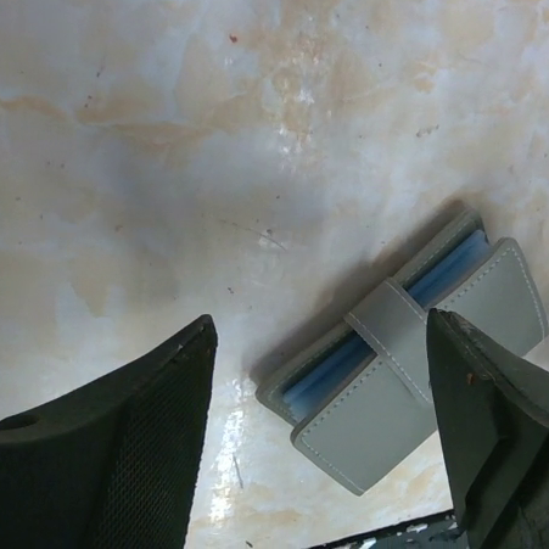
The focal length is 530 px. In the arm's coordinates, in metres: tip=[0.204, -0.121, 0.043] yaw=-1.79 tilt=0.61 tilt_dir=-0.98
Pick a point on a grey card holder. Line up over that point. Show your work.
Grey card holder: at (368, 421)
Going straight down, the gripper lands at: (286, 277)
Error right in the image ≈ 0.019 m
Error up in the image ≈ -0.050 m
Image right, in the arm's axes = (cos(yaw), sin(yaw)) = (cos(-1.79), sin(-1.79)) = (-0.217, -0.976)
Image up, in the arm's axes = (-sin(yaw), cos(yaw)) = (0.976, -0.217)
Move = error right × image right + error up × image up = 0.019 × (-0.217, -0.976) + (-0.050) × (0.976, -0.217) = (-0.053, -0.008) m
Target = tip + move = (0.204, -0.121) + (-0.053, -0.008) = (0.151, -0.129) m
Distance to move = √((-0.053)² + (-0.008)²) = 0.054 m
Lined up before moving (within 0.02 m)? 0.054 ≥ 0.02, so no
